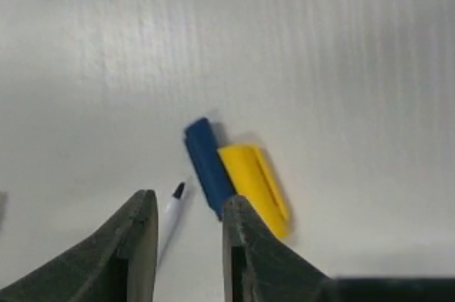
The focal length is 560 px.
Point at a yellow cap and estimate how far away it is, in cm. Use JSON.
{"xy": [247, 165], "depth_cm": 21.9}
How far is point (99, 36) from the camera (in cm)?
25.5
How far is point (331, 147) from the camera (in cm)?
21.3
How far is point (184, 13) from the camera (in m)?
0.239
